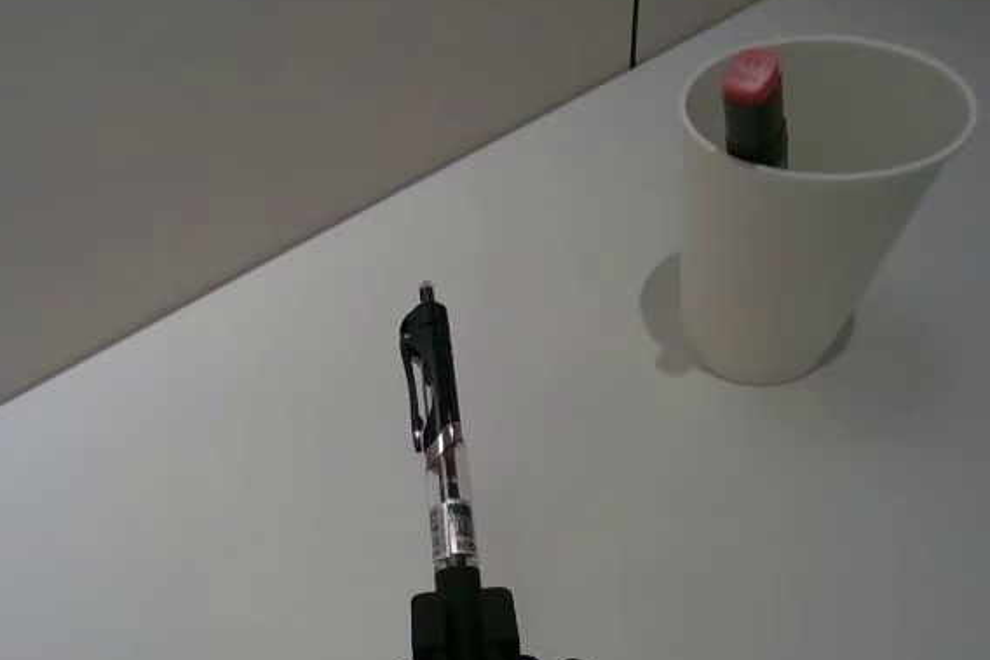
How wide do my fingers need to spread to hold the red-capped marker? (in m) Number only. 0.016
Looking at the pen holder, how wide is it? (in m) Number only. 0.086
What's the distance from my viewpoint to the red-capped marker? (in m) Number only. 0.188
